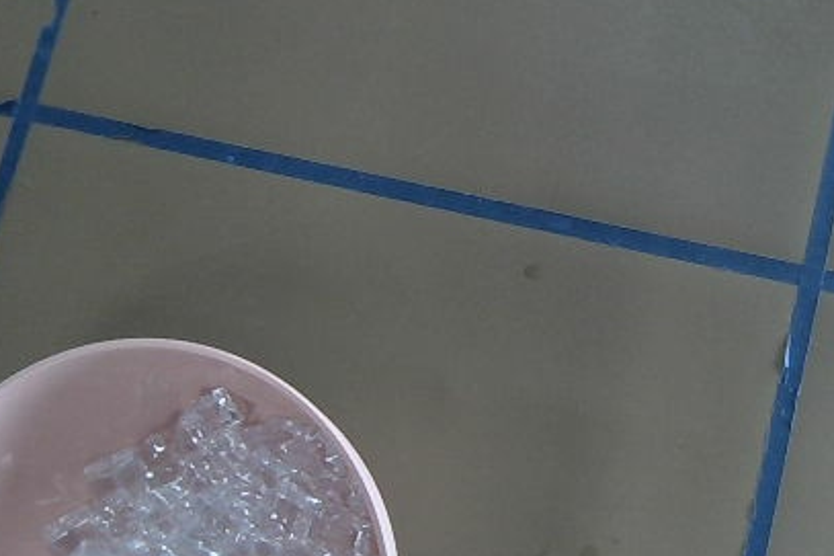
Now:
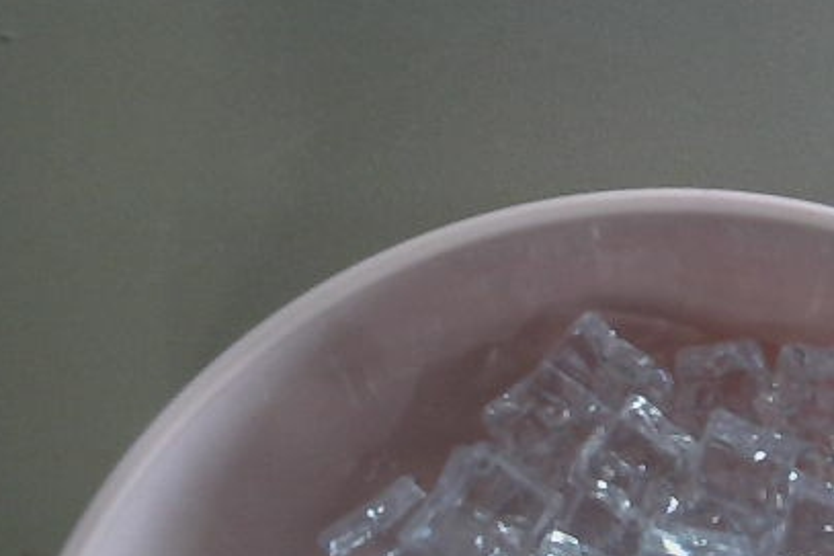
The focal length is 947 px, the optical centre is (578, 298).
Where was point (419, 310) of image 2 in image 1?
[118, 370]
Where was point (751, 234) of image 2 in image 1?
[241, 372]
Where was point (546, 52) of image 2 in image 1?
[277, 255]
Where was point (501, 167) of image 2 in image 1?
[239, 307]
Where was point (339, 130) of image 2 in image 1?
[167, 269]
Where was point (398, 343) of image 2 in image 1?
[116, 381]
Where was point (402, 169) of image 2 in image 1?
[192, 296]
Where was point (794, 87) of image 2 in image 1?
[392, 302]
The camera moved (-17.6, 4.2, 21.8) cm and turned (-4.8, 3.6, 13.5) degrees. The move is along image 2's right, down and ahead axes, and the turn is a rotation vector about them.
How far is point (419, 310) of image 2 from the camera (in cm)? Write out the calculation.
In image 1: (118, 370)
Lens distortion: small
With the camera's turn undone = (118, 370) rotated by (4.8, -3.6, -13.5) degrees = (68, 407)
Disparity in x = 68 - 419 = -351 px
Pixels from centre = 68 - 578 = -510 px
Depth = (focal length * move right - pixels from centre * move ahead) / disparity = (947 * (-17.6) - (-510) * 21.8) / (-351) = (-16667.2 - (-11118)) / (-351) = -5549.2 / (-351) = 15.8 cm
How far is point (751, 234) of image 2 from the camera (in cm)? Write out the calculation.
In image 1: (241, 372)
Lens distortion: small
With the camera's turn undone = (241, 372) rotated by (4.8, -3.6, -13.5) degrees = (193, 379)
Disparity in x = 193 - 751 = -558 px
Pixels from centre = 193 - 578 = -385 px
Depth = (focal length * move right - pixels from centre * move ahead) / disparity = (947 * (-17.6) - (-385) * 21.8) / (-558) = (-16667.2 - (-8393)) / (-558) = -8274.2 / (-558) = 14.8 cm
